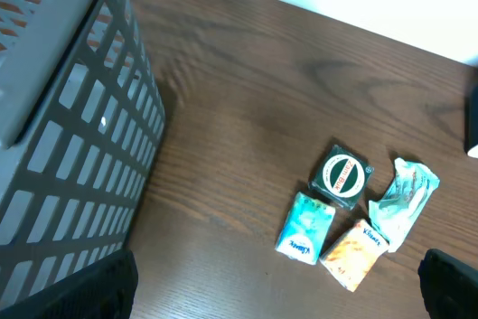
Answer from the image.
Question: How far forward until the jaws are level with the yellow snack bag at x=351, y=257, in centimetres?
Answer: 19.6 cm

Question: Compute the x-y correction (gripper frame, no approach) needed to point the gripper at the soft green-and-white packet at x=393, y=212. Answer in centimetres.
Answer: right by 14.5 cm, down by 14.3 cm

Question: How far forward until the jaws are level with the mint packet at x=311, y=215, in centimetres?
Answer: 22.2 cm

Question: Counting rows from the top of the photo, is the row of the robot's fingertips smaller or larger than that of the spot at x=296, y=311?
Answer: smaller

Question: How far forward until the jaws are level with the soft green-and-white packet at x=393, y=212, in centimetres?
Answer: 22.8 cm

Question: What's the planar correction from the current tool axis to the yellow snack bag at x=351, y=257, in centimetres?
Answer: right by 9.0 cm, down by 18.4 cm

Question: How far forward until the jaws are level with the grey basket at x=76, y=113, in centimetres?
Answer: 8.7 cm

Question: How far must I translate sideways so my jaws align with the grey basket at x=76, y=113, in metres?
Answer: left by 0.111 m

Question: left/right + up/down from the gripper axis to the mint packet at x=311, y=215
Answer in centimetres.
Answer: right by 4.3 cm, down by 14.3 cm

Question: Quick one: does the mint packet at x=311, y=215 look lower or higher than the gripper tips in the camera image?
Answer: higher

